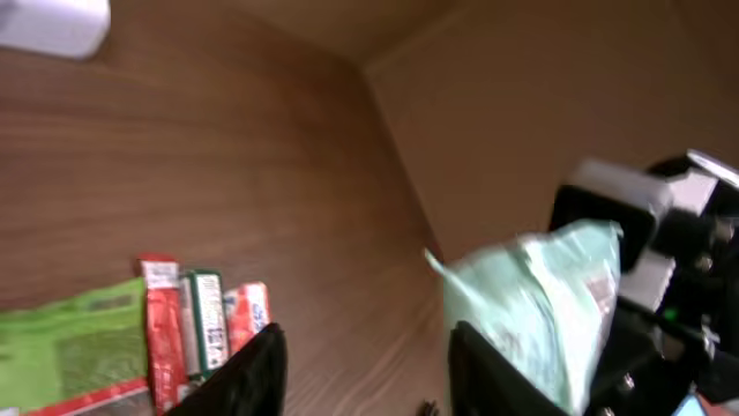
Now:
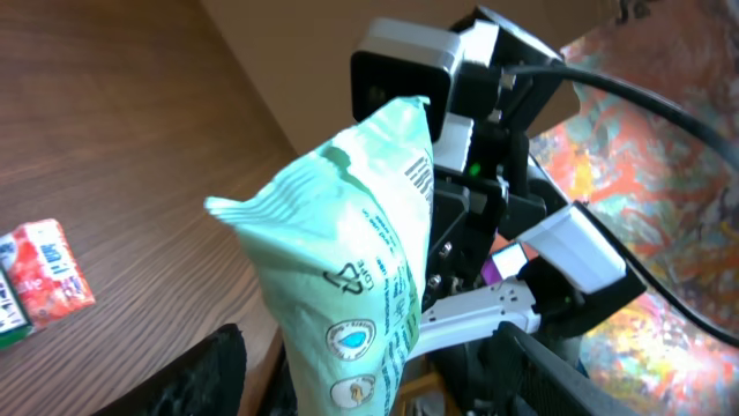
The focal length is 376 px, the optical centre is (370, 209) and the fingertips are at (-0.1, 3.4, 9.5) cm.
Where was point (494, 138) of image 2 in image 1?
[702, 285]
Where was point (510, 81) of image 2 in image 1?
[728, 233]
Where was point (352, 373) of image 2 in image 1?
out of view
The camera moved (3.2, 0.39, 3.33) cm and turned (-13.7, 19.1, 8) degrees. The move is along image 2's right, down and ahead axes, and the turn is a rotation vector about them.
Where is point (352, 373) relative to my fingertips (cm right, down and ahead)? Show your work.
Same point in image 1: out of view, so can't triangulate
Depth ≈ 9.4 cm
Right of the camera = (x − centre x) × depth / focal length = (352 − 370) × 9.4 / 376 = -0.5 cm
Down from the camera = (y − centre y) × depth / focal length = (373 − 209) × 9.4 / 376 = 4.1 cm
Offset = (right, down, depth) − fingertips = (-0.5, 4.1, 9.4) − (-0.1, 3.4, 9.5) = (-0.4, 0.7, -0.1) cm
If I closed now, would that point be between the fingertips? yes
